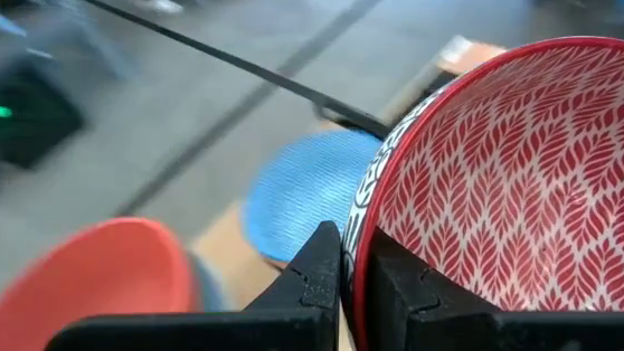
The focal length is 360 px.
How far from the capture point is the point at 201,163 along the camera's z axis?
1.93m

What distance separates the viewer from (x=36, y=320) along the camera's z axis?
0.24m

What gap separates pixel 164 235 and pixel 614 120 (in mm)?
236

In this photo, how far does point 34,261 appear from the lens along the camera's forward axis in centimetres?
179.0

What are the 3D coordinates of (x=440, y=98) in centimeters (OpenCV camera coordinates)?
(3.3, -2.0, 9.4)

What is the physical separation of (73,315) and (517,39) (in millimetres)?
2238

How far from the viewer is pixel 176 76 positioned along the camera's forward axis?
2.59 m

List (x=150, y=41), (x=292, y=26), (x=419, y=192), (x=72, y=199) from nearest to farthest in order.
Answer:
(x=419, y=192)
(x=72, y=199)
(x=292, y=26)
(x=150, y=41)

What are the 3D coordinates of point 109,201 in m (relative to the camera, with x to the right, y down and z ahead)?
(-1.082, 0.140, 1.926)

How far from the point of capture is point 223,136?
202.3 cm

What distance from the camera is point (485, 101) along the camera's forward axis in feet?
0.39

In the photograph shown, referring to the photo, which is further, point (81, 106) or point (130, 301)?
point (81, 106)

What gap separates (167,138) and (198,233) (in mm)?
788

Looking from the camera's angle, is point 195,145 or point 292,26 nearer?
point 195,145

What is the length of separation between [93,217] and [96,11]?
291.0 cm

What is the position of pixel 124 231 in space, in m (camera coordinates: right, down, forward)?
(-0.127, 0.038, 0.244)

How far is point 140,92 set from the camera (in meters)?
2.58

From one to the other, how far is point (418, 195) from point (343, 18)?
2.64 metres

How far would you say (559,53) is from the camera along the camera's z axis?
0.11 metres

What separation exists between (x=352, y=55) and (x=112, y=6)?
2920 mm

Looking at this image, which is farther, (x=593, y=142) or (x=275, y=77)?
(x=275, y=77)

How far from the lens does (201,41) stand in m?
2.83

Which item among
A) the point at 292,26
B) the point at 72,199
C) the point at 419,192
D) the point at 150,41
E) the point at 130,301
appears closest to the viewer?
the point at 419,192
